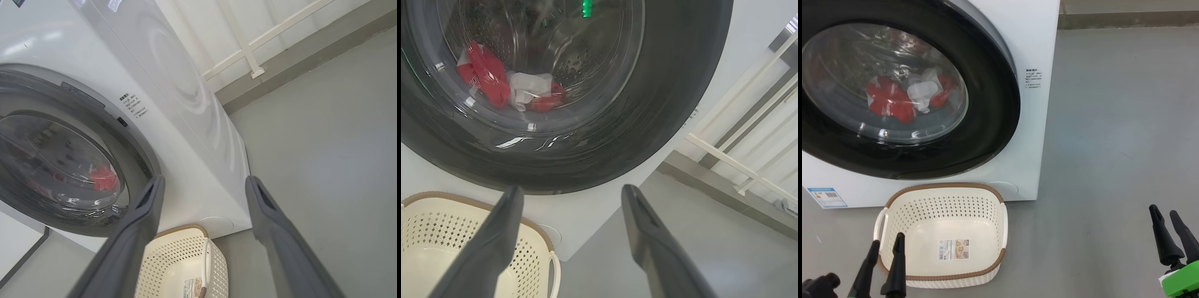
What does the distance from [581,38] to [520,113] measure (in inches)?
6.47

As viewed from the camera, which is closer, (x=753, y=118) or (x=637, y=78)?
(x=637, y=78)

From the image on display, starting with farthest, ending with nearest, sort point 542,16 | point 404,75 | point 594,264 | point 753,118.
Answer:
point 753,118, point 594,264, point 542,16, point 404,75

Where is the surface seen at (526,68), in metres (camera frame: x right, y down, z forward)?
(-0.133, -0.147, 0.463)

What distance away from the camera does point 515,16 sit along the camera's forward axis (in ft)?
1.352

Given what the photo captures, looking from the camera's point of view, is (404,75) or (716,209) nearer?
(404,75)

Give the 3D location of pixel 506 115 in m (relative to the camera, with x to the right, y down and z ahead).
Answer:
(-0.158, -0.056, 0.421)

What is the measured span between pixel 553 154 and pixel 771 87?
149.2 centimetres

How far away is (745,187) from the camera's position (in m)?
1.746

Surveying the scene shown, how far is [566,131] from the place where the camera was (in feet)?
1.379

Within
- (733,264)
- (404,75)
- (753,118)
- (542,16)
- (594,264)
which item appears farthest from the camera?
(753,118)

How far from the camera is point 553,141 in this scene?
402 millimetres

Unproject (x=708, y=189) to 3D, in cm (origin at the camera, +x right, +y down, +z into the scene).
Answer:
(67.2, 26.1, 162.7)

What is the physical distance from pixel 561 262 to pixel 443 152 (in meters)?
0.435

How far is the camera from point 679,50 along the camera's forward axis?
33.4 centimetres

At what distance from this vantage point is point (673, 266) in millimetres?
66

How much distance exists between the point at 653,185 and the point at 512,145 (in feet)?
3.432

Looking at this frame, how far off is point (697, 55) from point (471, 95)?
1.122 feet

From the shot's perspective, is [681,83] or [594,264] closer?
[681,83]

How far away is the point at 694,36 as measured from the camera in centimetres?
32.2

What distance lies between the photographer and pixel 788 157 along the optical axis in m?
1.645

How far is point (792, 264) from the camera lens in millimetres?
1561

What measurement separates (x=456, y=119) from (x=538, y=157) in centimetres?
13.7
